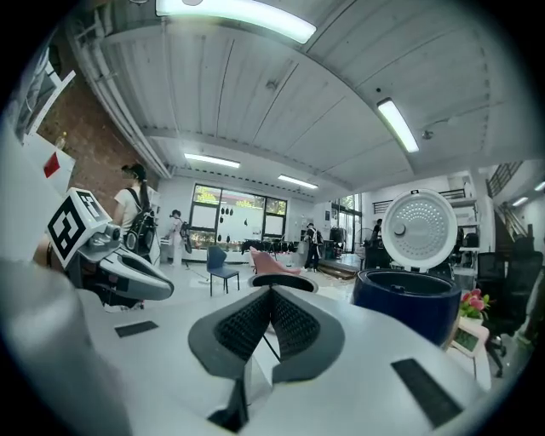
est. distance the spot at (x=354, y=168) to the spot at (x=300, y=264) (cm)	358
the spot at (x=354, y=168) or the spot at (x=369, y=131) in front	spot at (x=369, y=131)
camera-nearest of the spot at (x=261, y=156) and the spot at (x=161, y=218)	spot at (x=261, y=156)
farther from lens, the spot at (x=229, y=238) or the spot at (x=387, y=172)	spot at (x=229, y=238)
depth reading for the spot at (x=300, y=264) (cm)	458
